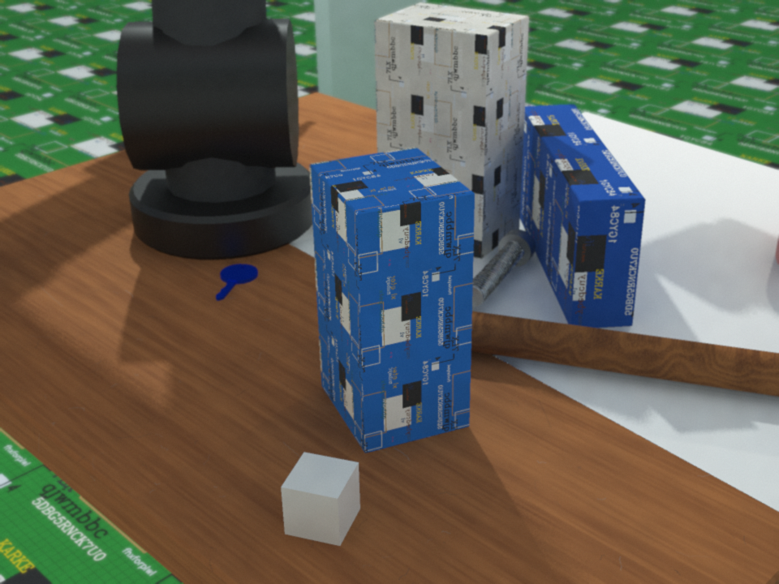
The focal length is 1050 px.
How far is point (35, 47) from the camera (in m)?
4.105
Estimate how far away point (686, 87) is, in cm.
351.3
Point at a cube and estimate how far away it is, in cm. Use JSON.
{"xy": [320, 498], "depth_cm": 49.1}
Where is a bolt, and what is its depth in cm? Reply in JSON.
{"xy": [502, 264], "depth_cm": 72.2}
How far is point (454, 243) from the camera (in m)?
0.528
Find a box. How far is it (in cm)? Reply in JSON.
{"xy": [393, 294], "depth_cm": 52.7}
